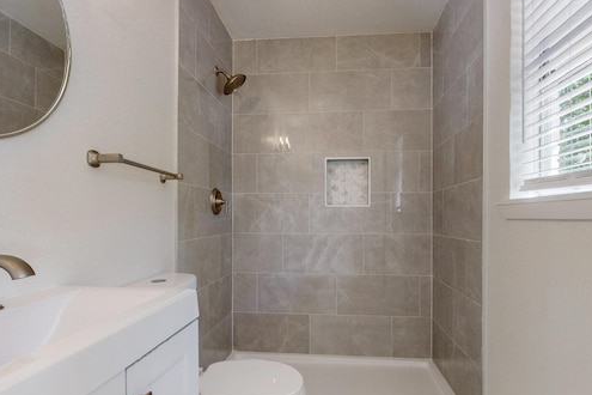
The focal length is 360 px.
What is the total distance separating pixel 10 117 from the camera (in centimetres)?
84

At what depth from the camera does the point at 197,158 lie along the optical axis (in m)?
1.92

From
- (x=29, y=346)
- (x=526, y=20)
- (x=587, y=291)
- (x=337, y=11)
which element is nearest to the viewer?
(x=29, y=346)

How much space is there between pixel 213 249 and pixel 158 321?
1.45m

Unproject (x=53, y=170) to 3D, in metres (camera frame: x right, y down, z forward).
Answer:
(-0.66, -0.07, 0.96)

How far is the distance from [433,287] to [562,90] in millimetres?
1558

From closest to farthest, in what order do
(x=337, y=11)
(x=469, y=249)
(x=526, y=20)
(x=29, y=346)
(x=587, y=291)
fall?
(x=29, y=346) < (x=587, y=291) < (x=526, y=20) < (x=469, y=249) < (x=337, y=11)

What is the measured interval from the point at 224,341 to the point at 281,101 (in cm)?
170

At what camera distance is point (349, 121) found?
258cm

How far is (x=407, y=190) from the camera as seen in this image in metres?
2.54

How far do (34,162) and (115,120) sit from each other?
389 millimetres

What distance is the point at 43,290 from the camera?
0.90 meters

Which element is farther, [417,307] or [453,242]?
[417,307]

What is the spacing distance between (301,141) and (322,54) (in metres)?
0.63

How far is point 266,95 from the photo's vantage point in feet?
8.63

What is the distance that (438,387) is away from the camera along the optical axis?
2.15m

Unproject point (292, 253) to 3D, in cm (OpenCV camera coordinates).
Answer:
(-3, 40, 256)

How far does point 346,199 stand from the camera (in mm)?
2600

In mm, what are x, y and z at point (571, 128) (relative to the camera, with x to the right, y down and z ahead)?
(865, -213, 1199)

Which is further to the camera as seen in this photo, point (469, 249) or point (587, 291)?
point (469, 249)

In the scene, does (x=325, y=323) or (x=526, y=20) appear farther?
(x=325, y=323)

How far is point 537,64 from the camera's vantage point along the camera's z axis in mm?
1334

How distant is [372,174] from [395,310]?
0.96 metres
